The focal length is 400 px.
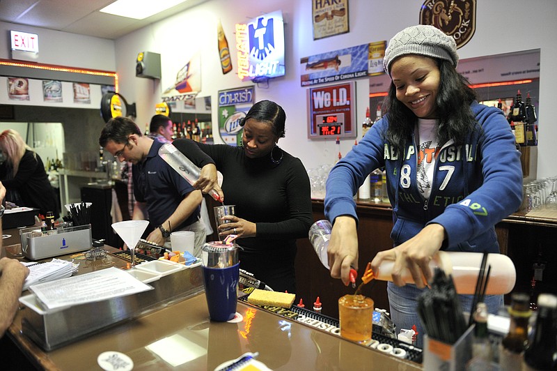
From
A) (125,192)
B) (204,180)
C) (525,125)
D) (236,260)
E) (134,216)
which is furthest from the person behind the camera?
(125,192)

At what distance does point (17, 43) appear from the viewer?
599 centimetres

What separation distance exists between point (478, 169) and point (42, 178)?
5082 mm

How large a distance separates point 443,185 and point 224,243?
2.61 ft

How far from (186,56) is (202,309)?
5.00 m

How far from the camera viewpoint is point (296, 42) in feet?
14.1

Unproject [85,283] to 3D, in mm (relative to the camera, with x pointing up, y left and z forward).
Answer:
(-322, 633, 1304)

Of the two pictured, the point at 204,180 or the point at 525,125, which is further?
the point at 525,125

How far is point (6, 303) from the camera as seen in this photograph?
1315 millimetres

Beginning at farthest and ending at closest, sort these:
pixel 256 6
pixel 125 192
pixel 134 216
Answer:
pixel 125 192 → pixel 256 6 → pixel 134 216

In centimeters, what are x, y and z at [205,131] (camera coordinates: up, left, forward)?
(75, 102, 552)

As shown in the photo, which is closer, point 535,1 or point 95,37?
point 535,1

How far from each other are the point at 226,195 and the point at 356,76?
2149 millimetres

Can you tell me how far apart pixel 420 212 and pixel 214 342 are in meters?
0.86

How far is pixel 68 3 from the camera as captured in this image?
526 centimetres

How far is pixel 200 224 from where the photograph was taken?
121 inches

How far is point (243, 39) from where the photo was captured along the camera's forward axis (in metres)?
4.61

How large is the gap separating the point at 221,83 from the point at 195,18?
1076 mm

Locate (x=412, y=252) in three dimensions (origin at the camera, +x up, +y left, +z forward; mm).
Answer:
(-159, -320, 947)

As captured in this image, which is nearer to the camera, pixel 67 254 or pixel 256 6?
pixel 67 254

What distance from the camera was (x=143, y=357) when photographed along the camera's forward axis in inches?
42.4

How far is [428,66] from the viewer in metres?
1.38

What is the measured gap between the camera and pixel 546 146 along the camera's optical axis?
2809 millimetres
